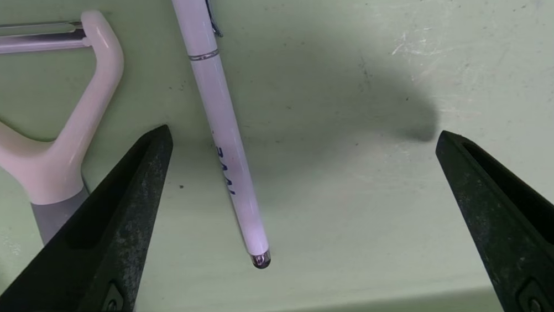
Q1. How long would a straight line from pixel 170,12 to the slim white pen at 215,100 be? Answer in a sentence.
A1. A straight line from pixel 170,12 to the slim white pen at 215,100 would be 2.9 cm long.

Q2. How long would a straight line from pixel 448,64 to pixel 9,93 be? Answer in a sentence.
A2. A straight line from pixel 448,64 to pixel 9,93 would be 14.3 cm long.

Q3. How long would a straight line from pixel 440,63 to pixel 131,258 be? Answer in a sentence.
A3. A straight line from pixel 440,63 to pixel 131,258 would be 11.0 cm long.

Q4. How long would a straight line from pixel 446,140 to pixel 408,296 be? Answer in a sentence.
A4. A straight line from pixel 446,140 to pixel 408,296 would be 9.4 cm long.

